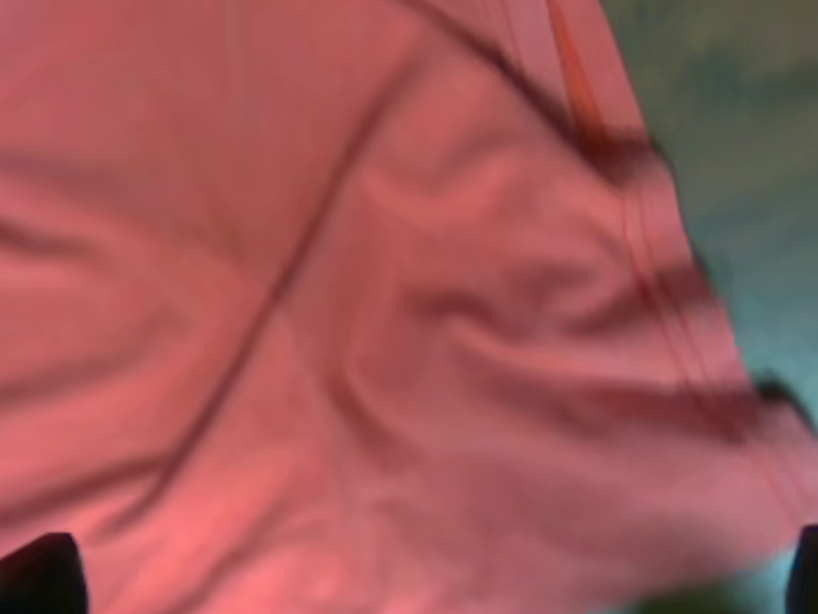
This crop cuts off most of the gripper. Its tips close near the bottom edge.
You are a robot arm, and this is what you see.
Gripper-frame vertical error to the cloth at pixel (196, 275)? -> 3.3 cm down
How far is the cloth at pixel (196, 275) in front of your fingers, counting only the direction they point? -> approximately 19.2 cm
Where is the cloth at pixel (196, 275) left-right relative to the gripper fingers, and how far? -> 8.9 cm to the left
